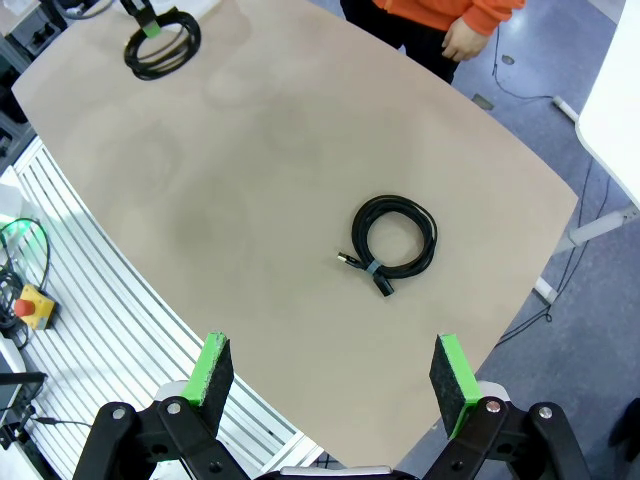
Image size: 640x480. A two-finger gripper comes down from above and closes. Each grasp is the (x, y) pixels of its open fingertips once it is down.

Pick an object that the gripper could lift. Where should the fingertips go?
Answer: [[349, 213], [377, 233]]

